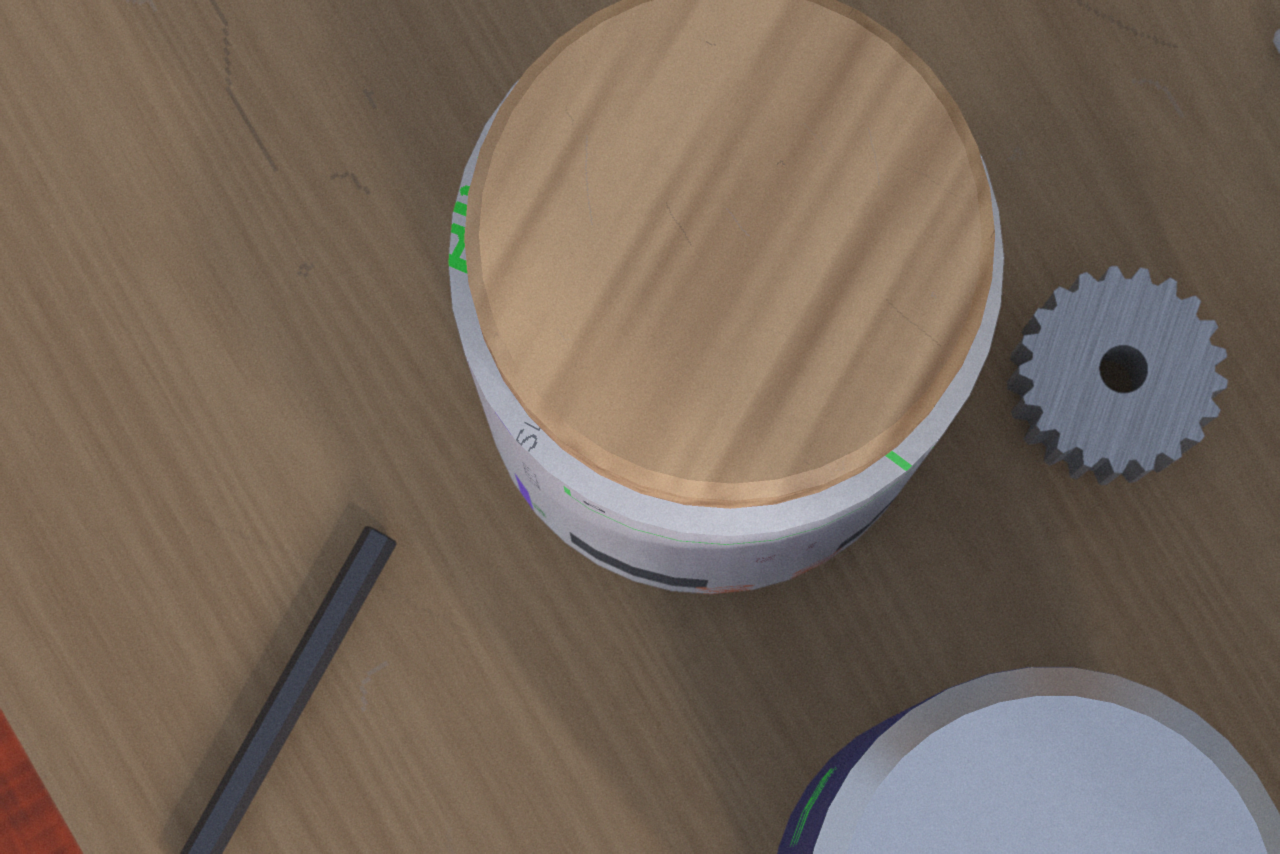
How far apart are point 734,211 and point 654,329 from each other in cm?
1.9

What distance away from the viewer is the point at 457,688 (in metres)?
0.58

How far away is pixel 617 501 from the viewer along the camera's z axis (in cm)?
46.7

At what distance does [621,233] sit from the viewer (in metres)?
0.45

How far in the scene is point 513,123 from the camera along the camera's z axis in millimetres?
455

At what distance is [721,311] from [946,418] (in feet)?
0.13

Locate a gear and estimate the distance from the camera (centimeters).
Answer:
(1150, 358), 56.7 centimeters

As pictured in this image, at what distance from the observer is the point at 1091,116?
59.1cm

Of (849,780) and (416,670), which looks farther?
(416,670)

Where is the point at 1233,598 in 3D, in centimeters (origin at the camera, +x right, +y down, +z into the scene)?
(10.0, 2.9, 58.1)

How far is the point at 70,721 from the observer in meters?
0.58

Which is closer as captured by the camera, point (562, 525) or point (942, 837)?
point (942, 837)

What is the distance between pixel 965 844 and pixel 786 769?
124 millimetres

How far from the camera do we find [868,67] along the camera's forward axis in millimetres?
456

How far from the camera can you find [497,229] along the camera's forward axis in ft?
1.49

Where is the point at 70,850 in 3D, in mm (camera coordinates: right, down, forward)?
(-235, 175, 1427)

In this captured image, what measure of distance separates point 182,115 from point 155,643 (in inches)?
3.56

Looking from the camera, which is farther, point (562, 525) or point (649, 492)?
point (562, 525)
